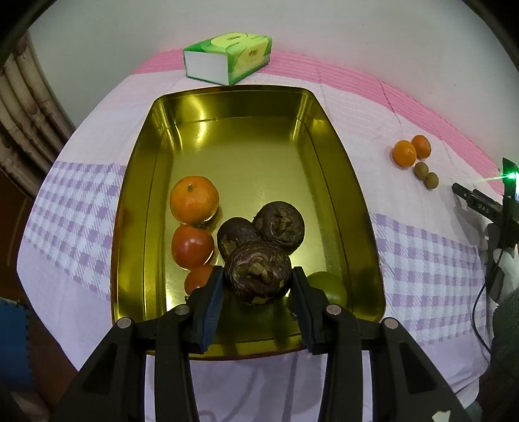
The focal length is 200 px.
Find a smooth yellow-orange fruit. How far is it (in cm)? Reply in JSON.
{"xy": [420, 142], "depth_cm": 21.2}
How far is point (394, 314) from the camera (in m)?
0.143
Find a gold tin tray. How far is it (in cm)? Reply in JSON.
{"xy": [265, 144], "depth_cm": 20.5}
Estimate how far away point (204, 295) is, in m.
0.087
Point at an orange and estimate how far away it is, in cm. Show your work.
Location: (193, 198)
Endpoints: (169, 199), (219, 199)
Span in pixels = 219 - 169 = 50 px
Real span ≈ 3.9 cm
Depth = focal length × real span / span in pixels = 200 × 3.9 / 50 = 15.6 cm
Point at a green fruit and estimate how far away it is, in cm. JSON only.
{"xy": [323, 280], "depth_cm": 12.6}
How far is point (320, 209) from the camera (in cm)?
18.0
